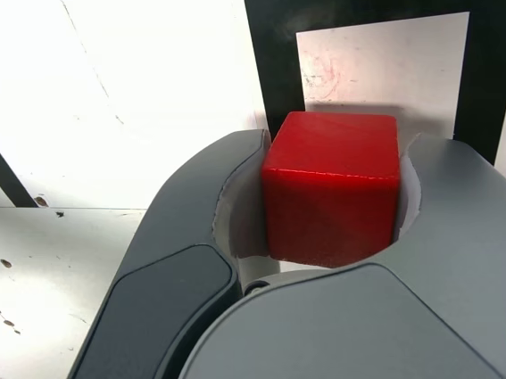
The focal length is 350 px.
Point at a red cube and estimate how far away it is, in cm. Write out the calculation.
Position in the image: (330, 185)
Opposite edges: (262, 189), (399, 189)
Apparent size = 399 - 262 = 137 px
True size ~ 4.0 cm
Depth = focal length * true size / apparent size = 350 * 4.0 / 137 = 10.2 cm
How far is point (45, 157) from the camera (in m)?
0.204
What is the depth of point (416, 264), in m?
0.062
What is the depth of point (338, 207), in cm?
10.4
